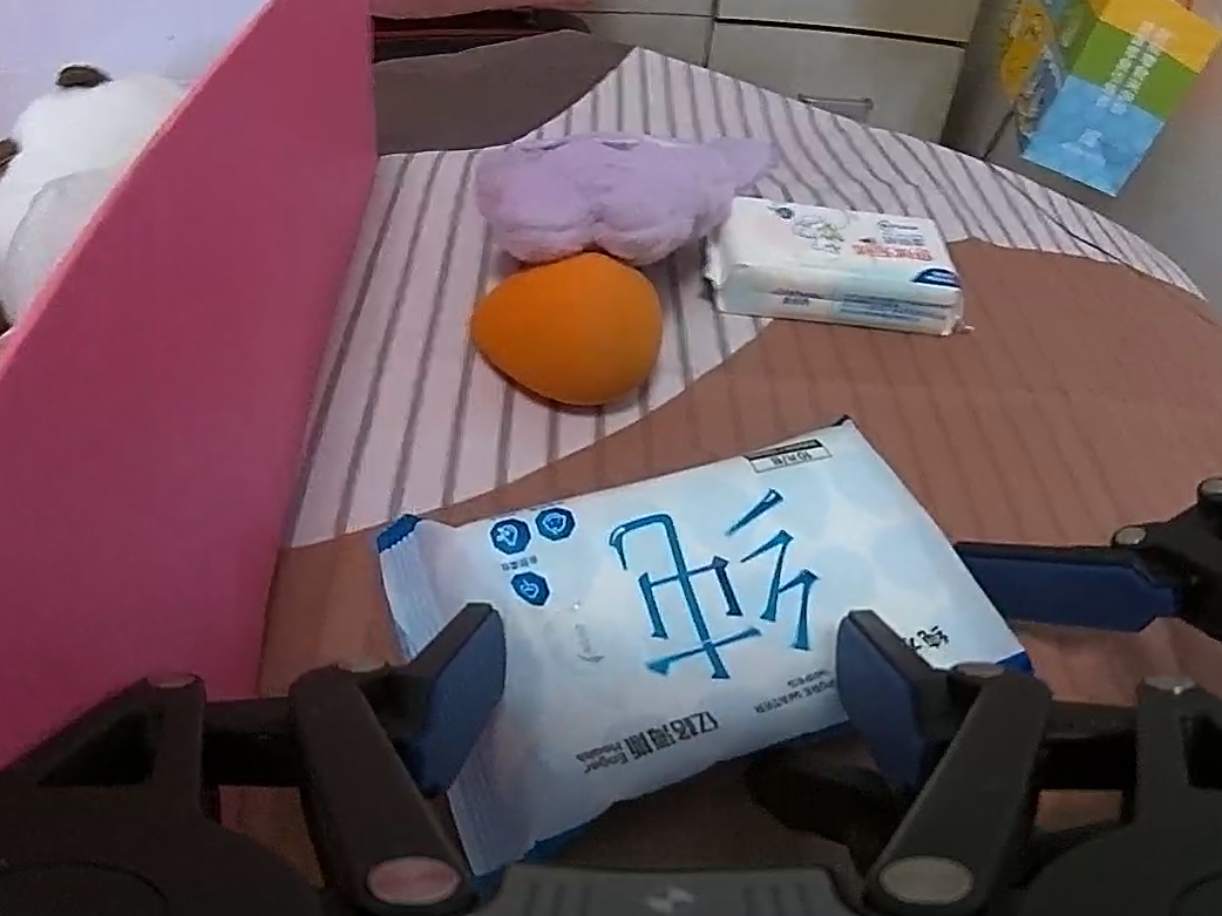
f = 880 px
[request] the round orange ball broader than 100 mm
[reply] nope
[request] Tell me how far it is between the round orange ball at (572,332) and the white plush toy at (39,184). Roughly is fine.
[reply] about 155 mm
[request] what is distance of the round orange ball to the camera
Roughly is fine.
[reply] about 219 mm
